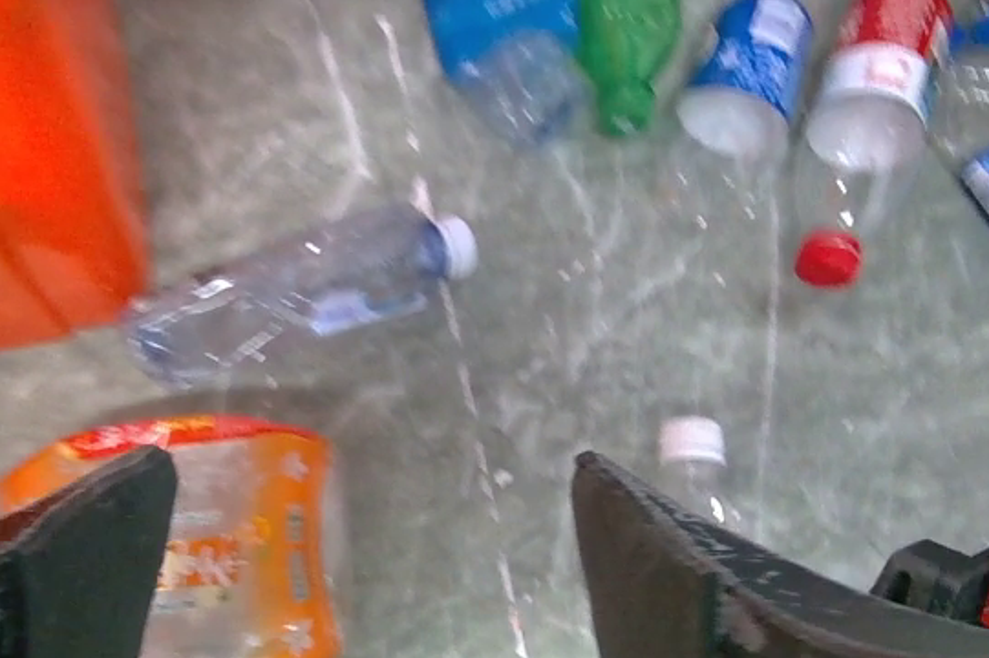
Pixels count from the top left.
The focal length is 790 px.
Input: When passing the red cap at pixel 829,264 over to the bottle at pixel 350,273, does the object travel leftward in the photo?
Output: yes
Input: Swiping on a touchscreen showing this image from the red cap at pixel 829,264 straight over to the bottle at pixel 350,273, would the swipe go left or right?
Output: left
